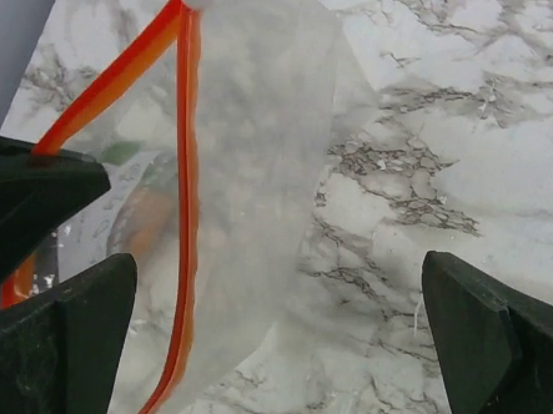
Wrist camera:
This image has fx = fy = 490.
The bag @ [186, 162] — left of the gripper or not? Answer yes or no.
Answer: Yes
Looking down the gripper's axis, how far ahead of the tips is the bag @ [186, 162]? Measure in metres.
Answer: Around 0.027 m to go.
